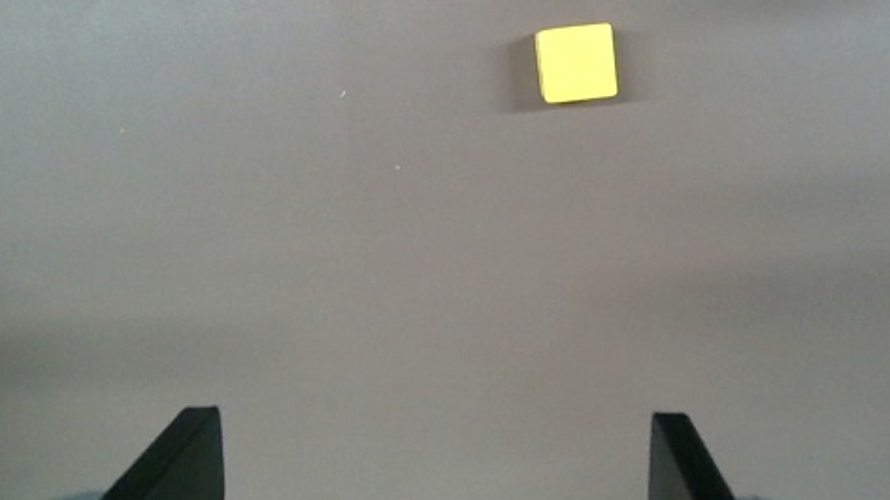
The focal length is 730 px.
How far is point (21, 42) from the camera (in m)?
0.550
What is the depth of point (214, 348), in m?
0.588
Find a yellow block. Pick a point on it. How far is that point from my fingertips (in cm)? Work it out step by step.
Where the fingertips would meet: at (443, 431), depth: about 16.4 cm
Yellow block: at (576, 57), depth: about 49.2 cm
Ahead = object depth - fingertip depth = 49.2 - 16.4 = 32.8 cm
Right of the fingertips: about 6.8 cm
Down from the fingertips: about -13.2 cm
Distance = sqrt(ahead^2 + right^2 + down^2) = sqrt(32.8^2 + 6.8^2 + (-13.2)^2) = 36.0 cm
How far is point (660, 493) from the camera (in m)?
0.143
